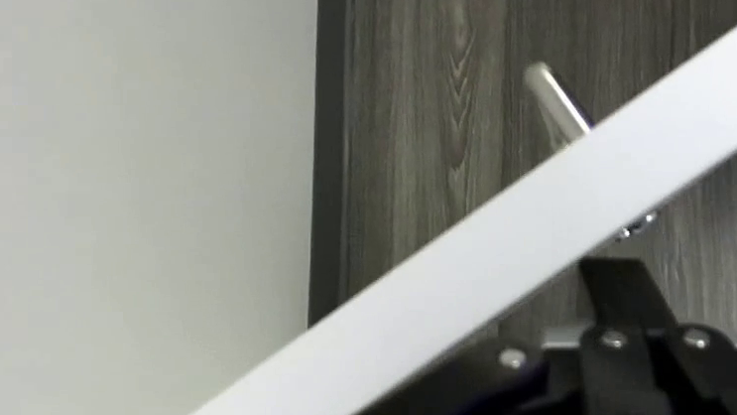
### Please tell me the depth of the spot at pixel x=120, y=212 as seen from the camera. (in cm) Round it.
59 cm

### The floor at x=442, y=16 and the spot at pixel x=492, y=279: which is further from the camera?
the floor at x=442, y=16

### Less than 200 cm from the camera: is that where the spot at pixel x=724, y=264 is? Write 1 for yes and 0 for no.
1

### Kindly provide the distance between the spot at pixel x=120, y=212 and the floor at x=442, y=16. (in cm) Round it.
53 cm

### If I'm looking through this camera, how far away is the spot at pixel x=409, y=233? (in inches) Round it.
38 in

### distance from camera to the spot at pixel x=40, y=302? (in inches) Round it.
20 in

